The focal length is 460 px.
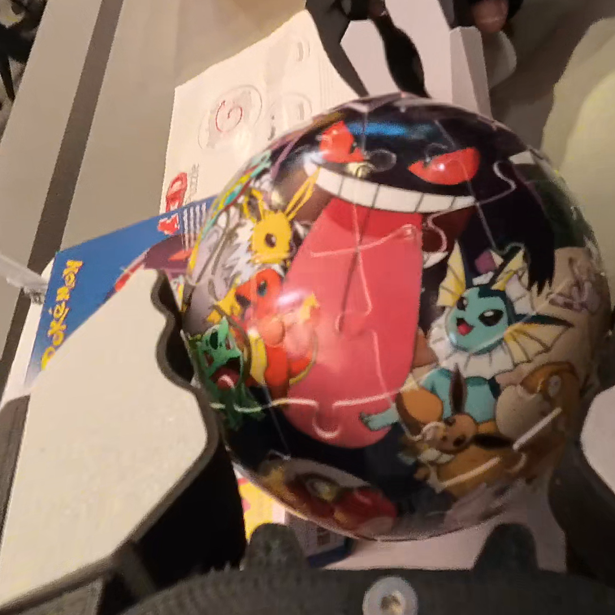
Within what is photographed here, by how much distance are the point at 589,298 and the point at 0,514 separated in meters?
0.110

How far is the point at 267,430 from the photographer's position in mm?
103

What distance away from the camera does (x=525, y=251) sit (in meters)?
0.087

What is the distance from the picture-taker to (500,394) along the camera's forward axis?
0.288 ft

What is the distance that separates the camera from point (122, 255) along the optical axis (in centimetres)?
30.4

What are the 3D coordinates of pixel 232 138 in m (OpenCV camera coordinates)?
(-0.054, -0.133, 0.369)

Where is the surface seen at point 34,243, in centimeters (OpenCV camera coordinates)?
(-25.3, -6.3, 49.7)

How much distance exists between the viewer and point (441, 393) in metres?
0.088

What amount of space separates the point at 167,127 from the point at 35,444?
1.314 feet

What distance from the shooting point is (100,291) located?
304 millimetres

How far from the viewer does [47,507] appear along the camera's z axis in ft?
0.236

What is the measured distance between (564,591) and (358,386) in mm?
50

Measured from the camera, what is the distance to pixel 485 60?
191 millimetres
